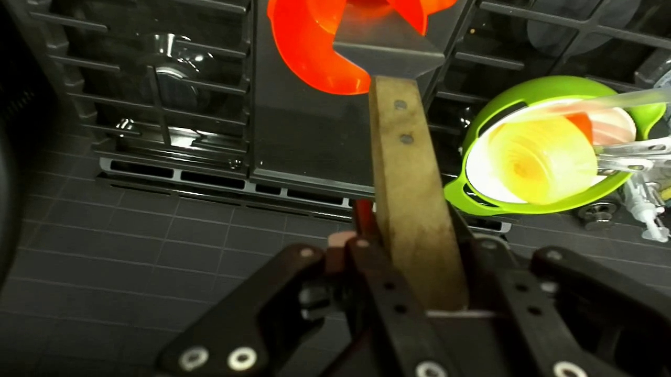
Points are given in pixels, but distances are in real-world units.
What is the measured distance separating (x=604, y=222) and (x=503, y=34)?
1.700ft

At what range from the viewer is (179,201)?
69.0cm

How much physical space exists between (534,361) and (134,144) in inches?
26.01

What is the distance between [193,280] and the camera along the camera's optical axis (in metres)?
0.62

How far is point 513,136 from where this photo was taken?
1.428 feet

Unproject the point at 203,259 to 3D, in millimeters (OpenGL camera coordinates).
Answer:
(-221, -119, -641)

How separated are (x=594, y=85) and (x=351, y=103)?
0.897 feet

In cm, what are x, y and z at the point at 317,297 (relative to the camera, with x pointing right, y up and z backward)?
(-0.6, -3.4, -11.8)

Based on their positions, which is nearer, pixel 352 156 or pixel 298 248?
pixel 298 248

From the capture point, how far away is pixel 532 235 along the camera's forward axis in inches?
30.21

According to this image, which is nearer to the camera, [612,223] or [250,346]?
[250,346]

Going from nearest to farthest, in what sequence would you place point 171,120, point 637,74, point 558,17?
point 558,17
point 637,74
point 171,120

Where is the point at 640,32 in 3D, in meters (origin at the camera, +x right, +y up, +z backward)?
(0.332, 0.170, -0.420)

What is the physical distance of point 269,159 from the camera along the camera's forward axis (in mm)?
618

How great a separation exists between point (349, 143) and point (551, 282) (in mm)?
474

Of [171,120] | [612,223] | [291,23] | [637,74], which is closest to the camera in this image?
[291,23]

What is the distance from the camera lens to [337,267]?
122mm

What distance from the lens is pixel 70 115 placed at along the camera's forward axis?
0.69 m

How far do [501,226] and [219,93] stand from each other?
0.55m

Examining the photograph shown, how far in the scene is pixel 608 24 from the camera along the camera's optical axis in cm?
41.9

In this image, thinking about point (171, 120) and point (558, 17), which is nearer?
point (558, 17)

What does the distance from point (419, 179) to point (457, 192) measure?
37.6cm

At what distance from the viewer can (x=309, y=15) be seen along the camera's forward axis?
1.190ft
